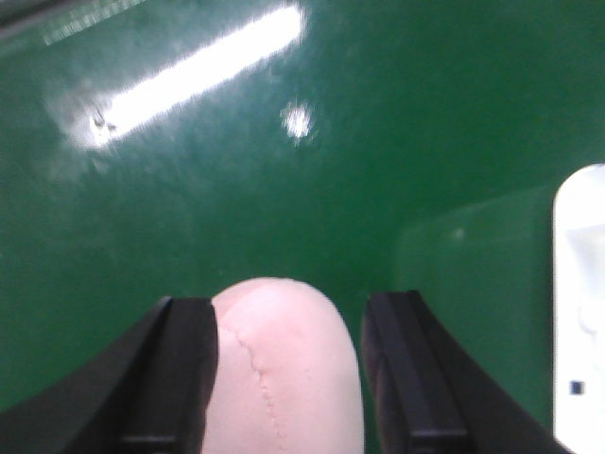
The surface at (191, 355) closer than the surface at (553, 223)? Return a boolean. True
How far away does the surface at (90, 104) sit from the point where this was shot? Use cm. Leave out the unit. 22
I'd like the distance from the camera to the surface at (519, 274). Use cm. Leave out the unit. 22
